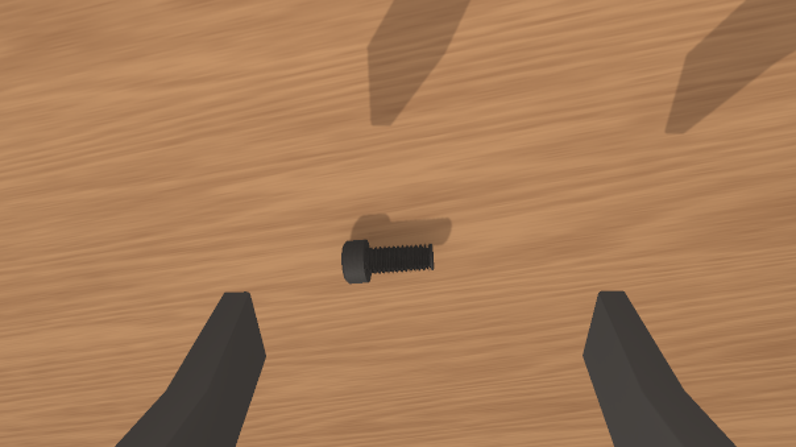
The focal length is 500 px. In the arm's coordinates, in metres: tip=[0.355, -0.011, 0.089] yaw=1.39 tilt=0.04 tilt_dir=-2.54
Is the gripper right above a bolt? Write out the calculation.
Bolt: pixel (382, 260)
Spot straight below the gripper: (428, 213)
Error right in the image ≈ -0.015 m
Error up in the image ≈ -0.013 m
Image right, in the arm's axes = (cos(yaw), sin(yaw)) = (cos(1.39), sin(1.39)) = (0.180, 0.984)
Image up, in the arm's axes = (-sin(yaw), cos(yaw)) = (-0.984, 0.180)
Move = error right × image right + error up × image up = -0.015 × (0.180, 0.984) + (-0.013) × (-0.984, 0.180) = (0.010, -0.017) m
Goal = tip + move = (0.355, -0.011) + (0.010, -0.017) = (0.365, -0.028) m
Distance to move = √(0.010² + (-0.017)²) = 0.01972 m
Lined up (within 0.02 m)? 0.01972 < 0.02, so yes
